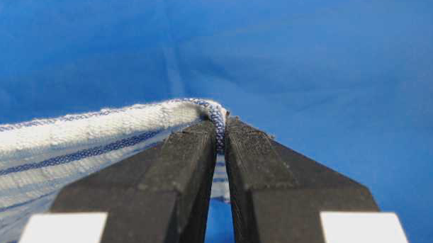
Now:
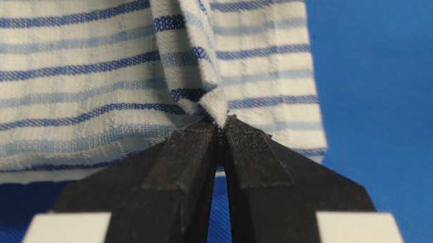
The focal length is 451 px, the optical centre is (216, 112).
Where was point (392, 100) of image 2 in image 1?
out of view
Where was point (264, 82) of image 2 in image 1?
out of view
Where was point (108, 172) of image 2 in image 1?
on the gripper
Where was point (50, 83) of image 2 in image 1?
out of view
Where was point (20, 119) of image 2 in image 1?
out of view
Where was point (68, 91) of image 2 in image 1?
out of view
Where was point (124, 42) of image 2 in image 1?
out of view
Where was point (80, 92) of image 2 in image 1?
out of view
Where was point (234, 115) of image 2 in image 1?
moved
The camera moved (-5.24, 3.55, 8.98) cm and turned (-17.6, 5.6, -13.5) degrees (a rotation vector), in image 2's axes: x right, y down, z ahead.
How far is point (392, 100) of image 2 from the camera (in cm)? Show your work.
Match in image 1: out of view, so can't triangulate
Estimated depth ≈ 19.8 cm
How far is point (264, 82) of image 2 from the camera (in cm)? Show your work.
Match in image 1: out of view, so can't triangulate
Estimated depth ≈ 18.2 cm
